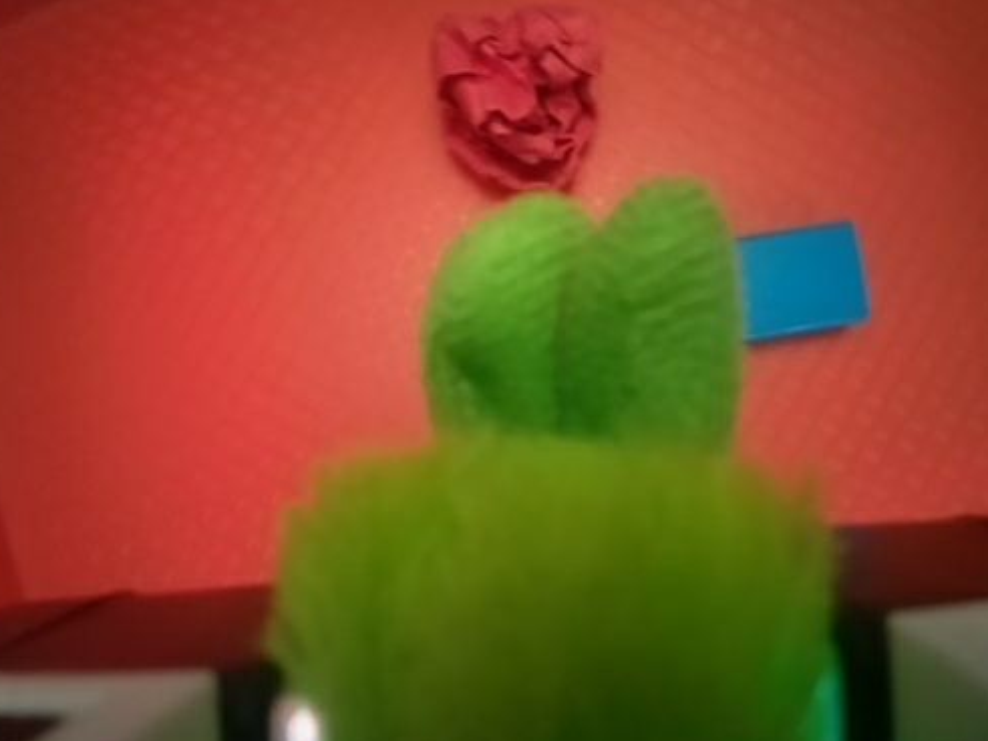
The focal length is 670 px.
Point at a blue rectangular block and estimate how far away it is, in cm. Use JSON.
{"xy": [803, 272], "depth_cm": 19.0}
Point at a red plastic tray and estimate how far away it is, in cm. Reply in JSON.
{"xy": [204, 200], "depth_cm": 20.6}
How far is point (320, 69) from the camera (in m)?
0.205
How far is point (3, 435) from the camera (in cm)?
20.8
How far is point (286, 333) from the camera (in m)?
0.206
